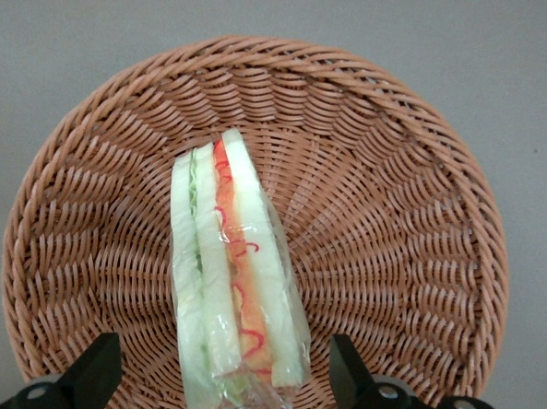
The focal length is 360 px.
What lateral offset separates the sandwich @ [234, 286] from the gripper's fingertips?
Right: 0.004 m.
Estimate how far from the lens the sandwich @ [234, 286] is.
0.150 m.
